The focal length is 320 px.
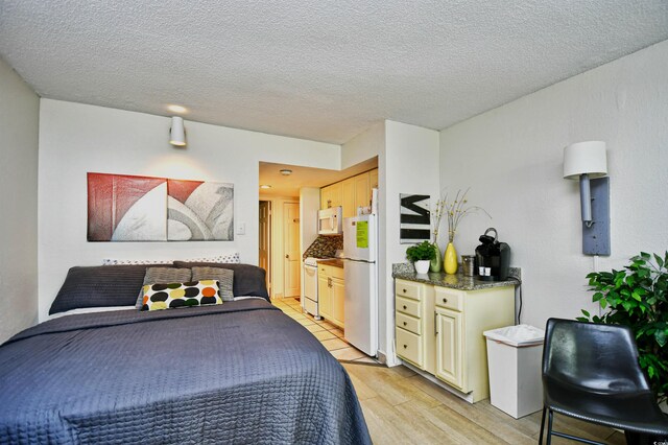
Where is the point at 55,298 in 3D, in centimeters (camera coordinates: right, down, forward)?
(-224, 61, 256)

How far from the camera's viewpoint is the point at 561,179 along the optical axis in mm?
2436

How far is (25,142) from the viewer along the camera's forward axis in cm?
246

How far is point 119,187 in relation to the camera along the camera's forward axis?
2.97 m

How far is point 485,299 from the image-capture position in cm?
257

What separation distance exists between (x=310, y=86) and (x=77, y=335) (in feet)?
7.31

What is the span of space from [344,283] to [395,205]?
120 centimetres

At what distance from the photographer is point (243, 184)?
3.52 meters

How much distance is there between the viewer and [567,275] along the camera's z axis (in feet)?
7.82

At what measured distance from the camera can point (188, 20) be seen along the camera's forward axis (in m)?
1.74

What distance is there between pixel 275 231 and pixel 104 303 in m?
3.95

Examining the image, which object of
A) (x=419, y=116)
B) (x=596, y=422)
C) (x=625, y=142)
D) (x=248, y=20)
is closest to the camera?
(x=596, y=422)

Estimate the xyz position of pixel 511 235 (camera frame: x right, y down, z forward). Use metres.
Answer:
(1.57, 0.11, 2.80)

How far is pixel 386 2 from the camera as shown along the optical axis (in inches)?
63.6

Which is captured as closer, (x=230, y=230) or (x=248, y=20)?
(x=248, y=20)

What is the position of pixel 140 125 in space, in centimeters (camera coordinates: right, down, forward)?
(-187, -93, 308)

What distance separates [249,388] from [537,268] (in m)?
2.39

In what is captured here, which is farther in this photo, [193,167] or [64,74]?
[193,167]

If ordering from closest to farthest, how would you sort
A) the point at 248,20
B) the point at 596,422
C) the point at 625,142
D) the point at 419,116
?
the point at 596,422
the point at 248,20
the point at 625,142
the point at 419,116

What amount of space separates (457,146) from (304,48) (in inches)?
80.3

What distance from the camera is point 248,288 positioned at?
2.89 m

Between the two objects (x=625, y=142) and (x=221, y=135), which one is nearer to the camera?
(x=625, y=142)

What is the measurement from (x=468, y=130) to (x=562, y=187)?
1126 millimetres
